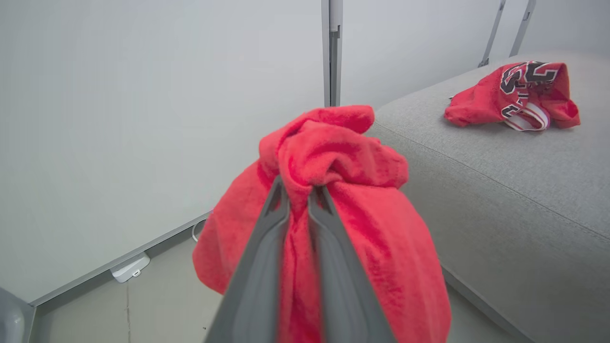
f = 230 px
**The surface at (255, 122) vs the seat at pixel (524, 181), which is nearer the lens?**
The seat at pixel (524, 181)

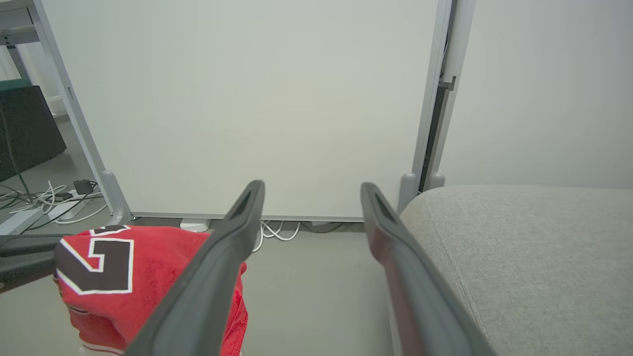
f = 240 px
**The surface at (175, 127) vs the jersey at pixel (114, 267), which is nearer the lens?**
The jersey at pixel (114, 267)

